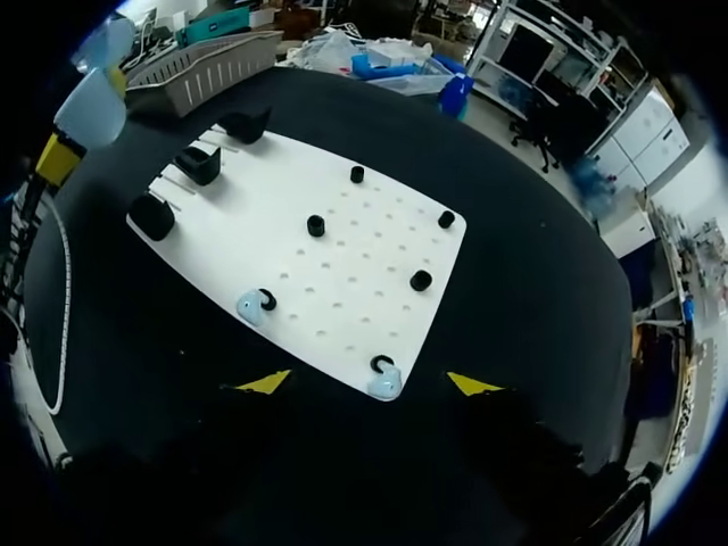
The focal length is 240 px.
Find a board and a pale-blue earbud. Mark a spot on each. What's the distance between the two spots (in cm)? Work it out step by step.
Board: at (342, 243), depth ≈ 16.4 cm
Pale-blue earbud: at (386, 386), depth ≈ 10.6 cm
Difference in the image plane ≈ 8.1 cm
Depth difference = 16.4 - 10.6 = 5.8 cm
Straight-line distance = sqrt(difference in the image plane^2 + depth difference^2) = sqrt(8.1^2 + 5.8^2) = 10.0 cm
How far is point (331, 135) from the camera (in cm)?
21.4
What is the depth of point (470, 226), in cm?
19.9
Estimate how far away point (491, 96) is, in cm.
182.1
